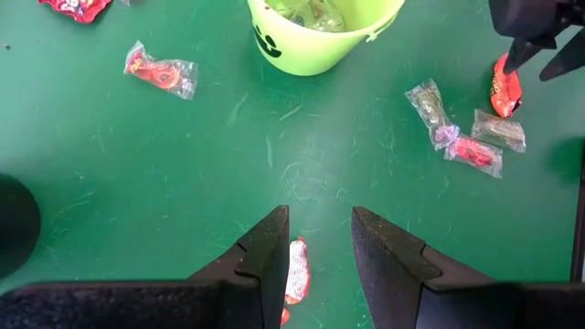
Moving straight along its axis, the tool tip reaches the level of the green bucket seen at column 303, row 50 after 179 millimeters.
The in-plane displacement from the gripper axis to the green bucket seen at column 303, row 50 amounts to 3 millimeters left and 63 millimeters up.
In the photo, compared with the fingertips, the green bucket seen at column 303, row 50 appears higher.
